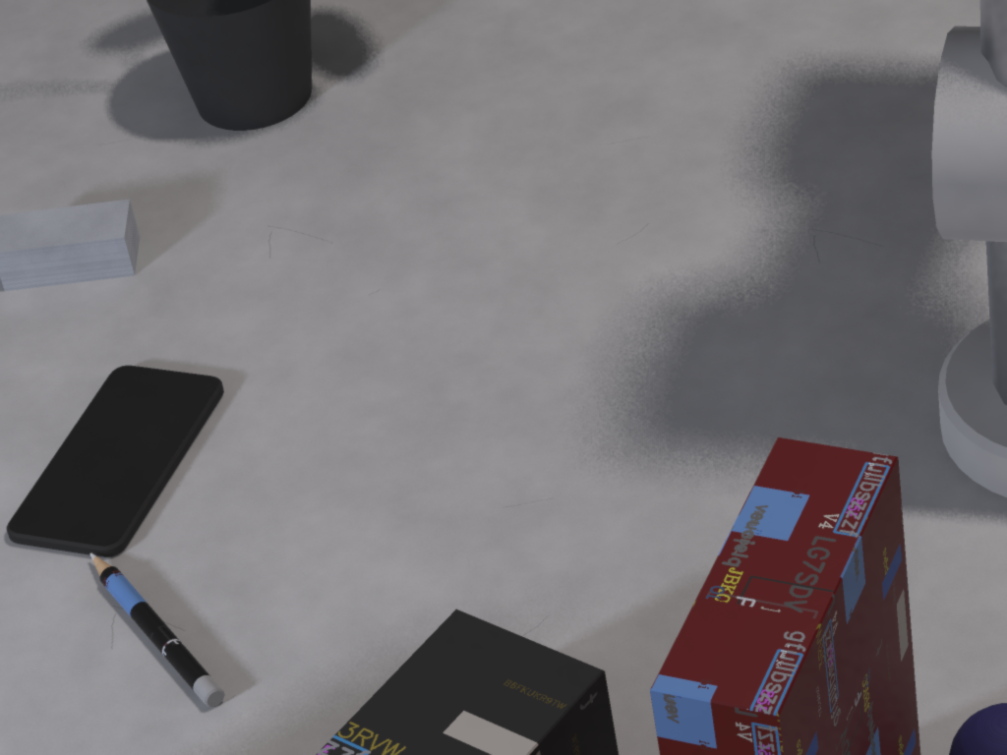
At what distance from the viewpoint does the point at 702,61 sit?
1.93m

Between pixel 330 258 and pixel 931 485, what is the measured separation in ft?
1.38

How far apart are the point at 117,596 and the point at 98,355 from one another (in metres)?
0.22

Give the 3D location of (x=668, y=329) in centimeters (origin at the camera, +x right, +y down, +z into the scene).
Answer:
(9.4, -2.7, 172.1)

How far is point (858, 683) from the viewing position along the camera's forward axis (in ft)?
4.22

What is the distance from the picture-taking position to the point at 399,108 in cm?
193.3

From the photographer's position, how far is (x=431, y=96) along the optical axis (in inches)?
76.32

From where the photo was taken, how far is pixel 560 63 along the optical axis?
194.8cm

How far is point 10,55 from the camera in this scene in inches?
80.66

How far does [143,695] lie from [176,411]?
217 mm

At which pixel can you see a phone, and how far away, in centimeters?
(115, 461), 168.6 centimeters

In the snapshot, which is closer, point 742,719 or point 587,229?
point 742,719

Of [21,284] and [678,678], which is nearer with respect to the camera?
[678,678]

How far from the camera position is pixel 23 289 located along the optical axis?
1839mm

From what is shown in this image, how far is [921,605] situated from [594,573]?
17.2cm

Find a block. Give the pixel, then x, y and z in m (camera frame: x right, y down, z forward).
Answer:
[68,245], at (-0.262, -0.080, 1.818)

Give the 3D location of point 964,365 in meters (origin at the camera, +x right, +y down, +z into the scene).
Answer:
(0.245, -0.007, 1.607)

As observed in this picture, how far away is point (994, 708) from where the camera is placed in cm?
138.8

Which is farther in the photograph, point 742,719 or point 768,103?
point 768,103
